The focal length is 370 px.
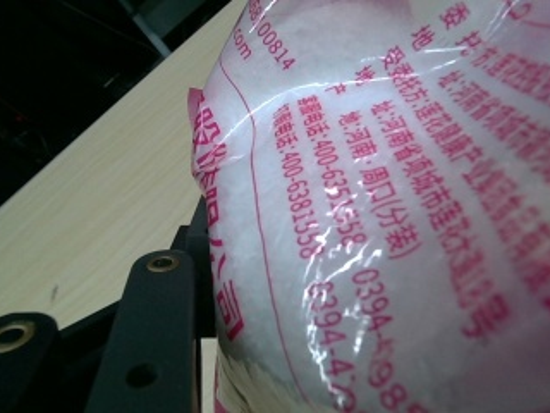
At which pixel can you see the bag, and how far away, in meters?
[439,215], 0.064 meters

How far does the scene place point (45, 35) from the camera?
129.2 cm

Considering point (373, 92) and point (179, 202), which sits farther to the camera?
point (179, 202)

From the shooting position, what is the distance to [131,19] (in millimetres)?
1458

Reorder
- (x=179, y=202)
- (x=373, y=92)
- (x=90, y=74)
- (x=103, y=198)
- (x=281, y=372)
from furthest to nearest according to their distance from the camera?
(x=90, y=74) → (x=103, y=198) → (x=179, y=202) → (x=373, y=92) → (x=281, y=372)

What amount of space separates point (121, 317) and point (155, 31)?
1.69m

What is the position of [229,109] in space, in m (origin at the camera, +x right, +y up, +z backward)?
(-0.012, 0.026, -0.100)

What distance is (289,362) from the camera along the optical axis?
0.209 ft

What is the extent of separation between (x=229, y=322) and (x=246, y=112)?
0.174 ft

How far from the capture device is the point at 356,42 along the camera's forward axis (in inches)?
3.72

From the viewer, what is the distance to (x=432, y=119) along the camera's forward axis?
0.262 feet

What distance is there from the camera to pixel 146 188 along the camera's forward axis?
1.074 ft

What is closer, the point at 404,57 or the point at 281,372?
the point at 281,372

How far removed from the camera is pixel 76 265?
1.038 feet

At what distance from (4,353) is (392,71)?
97 mm

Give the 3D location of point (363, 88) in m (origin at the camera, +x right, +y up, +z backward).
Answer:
(0.022, 0.029, -0.092)

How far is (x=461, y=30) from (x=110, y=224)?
30.7cm

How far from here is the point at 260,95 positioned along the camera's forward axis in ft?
0.32
